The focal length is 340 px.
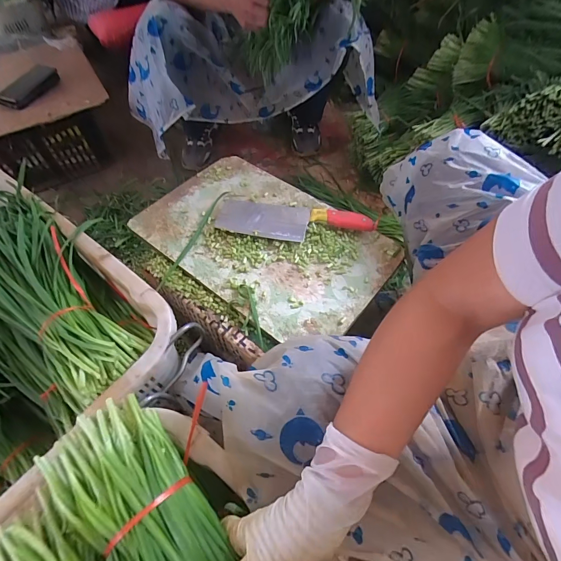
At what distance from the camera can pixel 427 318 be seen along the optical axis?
29.3 cm

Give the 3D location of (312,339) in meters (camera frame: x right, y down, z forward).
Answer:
(0.036, 0.067, 0.389)

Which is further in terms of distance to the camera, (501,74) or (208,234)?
(501,74)

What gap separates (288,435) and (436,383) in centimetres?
14.8

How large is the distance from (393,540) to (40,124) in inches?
48.65

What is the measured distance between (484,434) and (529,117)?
31.29 inches

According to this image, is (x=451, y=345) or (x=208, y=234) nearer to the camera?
(x=451, y=345)

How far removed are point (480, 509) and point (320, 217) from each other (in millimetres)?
485

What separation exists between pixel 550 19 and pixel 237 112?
97.3 centimetres

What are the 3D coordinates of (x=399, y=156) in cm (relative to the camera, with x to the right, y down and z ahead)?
(37.6, -39.1, 107.6)

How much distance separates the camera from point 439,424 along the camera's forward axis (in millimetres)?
360

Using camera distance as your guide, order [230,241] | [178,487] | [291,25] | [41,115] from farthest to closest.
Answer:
[41,115] → [291,25] → [230,241] → [178,487]

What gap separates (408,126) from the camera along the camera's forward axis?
3.936ft

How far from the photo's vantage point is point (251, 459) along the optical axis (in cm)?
36.4

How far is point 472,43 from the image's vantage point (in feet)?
3.701

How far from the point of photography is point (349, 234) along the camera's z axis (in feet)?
2.136

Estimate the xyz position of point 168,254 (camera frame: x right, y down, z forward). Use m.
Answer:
(-0.205, -0.047, 0.629)

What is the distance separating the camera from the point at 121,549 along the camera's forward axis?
28.6 cm

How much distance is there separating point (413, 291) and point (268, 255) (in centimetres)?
34.8

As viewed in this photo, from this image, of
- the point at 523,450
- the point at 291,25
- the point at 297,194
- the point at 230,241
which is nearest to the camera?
the point at 523,450

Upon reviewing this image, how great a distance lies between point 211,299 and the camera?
58.3 cm

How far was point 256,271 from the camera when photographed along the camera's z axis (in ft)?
1.992

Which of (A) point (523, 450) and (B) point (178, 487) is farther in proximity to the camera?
(B) point (178, 487)
